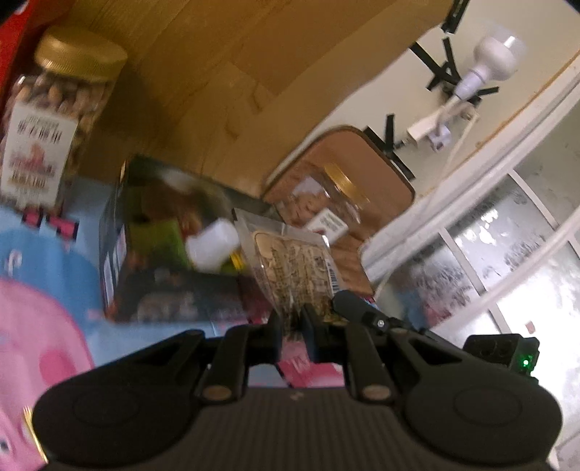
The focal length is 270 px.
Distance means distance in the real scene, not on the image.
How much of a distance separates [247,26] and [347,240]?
0.510 meters

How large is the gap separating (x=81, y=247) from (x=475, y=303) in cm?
69.3

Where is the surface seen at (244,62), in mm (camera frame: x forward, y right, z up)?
(262, -62, 223)

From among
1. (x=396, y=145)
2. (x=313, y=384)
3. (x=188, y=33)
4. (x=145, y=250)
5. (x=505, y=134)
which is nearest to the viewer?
(x=145, y=250)

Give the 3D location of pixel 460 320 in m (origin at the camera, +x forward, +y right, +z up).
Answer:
(0.528, 0.381, -0.165)

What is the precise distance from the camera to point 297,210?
0.390 m

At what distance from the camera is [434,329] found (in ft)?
1.841

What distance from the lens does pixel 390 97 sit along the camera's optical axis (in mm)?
373

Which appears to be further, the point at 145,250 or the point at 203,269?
the point at 203,269

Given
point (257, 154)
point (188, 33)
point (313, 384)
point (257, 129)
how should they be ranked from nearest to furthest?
point (188, 33) → point (313, 384) → point (257, 129) → point (257, 154)

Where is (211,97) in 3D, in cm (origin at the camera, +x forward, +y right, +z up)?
(28.6, -10.5, 18.9)

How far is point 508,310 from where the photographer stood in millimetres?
467

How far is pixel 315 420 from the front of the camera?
51 mm

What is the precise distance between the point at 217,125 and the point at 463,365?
361mm

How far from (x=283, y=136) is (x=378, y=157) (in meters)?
0.185

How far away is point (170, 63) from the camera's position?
22.8 centimetres

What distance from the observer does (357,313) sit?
0.556 feet

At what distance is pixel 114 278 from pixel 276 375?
0.188 metres

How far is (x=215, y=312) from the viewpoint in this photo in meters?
0.235

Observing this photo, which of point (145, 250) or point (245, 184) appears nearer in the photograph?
point (145, 250)

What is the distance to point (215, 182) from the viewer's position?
0.903 ft

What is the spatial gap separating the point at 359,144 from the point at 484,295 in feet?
1.425

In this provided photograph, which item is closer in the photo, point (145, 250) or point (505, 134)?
point (145, 250)
